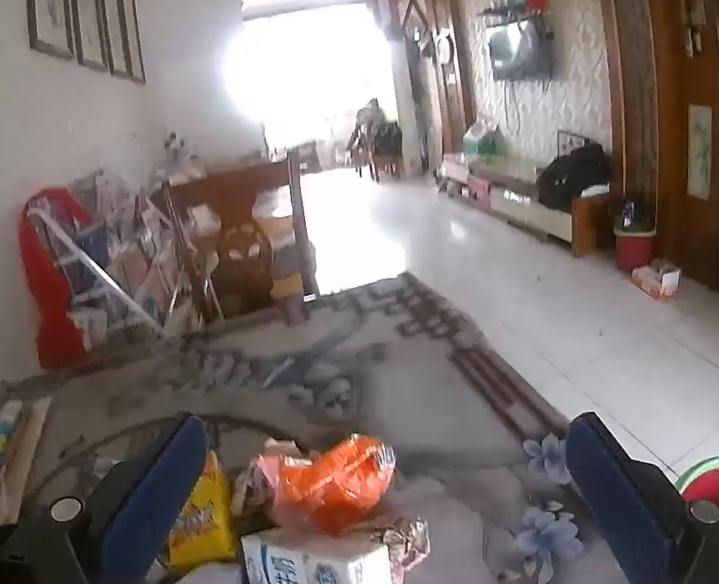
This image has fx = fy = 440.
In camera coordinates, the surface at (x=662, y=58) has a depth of 162 centimetres.
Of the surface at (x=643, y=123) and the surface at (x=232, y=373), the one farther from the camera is the surface at (x=643, y=123).
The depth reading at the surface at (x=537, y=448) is 37 centimetres.
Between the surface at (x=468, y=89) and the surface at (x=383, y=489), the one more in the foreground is the surface at (x=383, y=489).
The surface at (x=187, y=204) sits 120 centimetres from the camera.
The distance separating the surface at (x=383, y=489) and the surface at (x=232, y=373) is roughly 30 centimetres.
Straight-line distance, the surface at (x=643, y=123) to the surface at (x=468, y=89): 209 centimetres.
